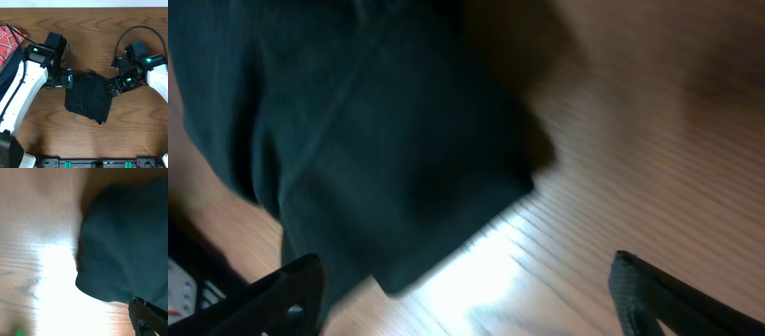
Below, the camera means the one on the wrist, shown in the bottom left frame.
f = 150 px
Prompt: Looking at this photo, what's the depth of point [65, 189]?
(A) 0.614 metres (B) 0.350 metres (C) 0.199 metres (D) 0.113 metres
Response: C

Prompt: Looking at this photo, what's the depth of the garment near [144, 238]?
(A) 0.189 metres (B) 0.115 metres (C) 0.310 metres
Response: A

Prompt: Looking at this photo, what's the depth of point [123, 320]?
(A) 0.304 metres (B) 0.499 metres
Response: A

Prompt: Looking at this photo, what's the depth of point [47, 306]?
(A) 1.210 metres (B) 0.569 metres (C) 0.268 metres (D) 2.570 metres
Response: C

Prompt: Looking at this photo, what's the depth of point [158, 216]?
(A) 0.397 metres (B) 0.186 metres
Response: B

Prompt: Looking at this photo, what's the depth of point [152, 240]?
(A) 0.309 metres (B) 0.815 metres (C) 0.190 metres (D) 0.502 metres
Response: C

